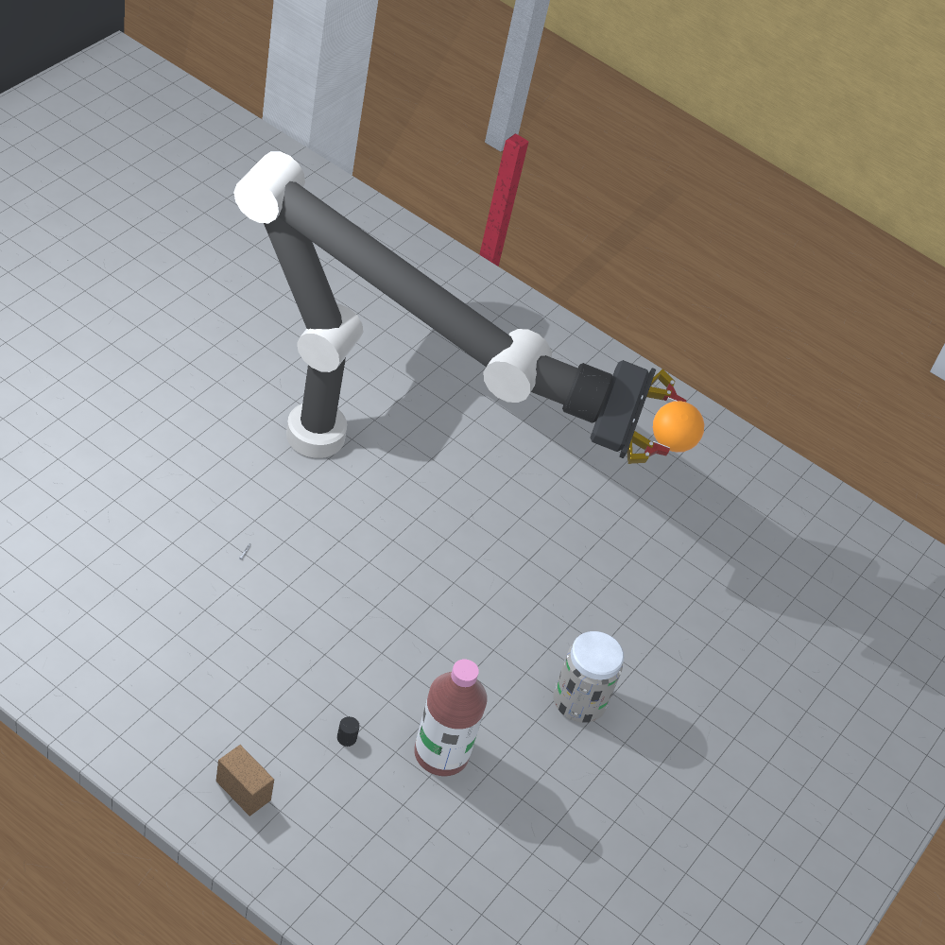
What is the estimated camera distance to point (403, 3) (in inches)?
183.99

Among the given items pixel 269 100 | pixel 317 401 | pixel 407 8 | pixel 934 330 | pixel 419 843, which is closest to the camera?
pixel 419 843

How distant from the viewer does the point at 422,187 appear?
13.664 ft

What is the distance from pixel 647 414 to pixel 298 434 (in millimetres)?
536

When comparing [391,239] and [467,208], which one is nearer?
[391,239]

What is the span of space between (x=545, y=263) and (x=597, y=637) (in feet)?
6.82

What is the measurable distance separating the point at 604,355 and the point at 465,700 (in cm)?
80.1

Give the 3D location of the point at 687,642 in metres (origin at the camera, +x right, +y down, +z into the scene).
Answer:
(0.285, 0.225, 2.260)

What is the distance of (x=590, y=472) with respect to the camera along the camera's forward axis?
2434mm

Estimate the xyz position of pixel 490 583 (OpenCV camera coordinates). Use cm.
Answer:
(2.5, 14.8, 226.9)

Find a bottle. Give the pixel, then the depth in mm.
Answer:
[451, 720], 1971 mm

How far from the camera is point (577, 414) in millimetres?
2072

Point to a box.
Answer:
(245, 780)

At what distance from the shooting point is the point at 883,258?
4290 mm

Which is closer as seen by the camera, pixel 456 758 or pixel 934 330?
pixel 456 758

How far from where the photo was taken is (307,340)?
2.21m

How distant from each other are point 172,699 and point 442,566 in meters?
0.41

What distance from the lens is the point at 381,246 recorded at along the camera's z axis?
2089 mm

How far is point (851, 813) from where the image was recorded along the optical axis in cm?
212.6
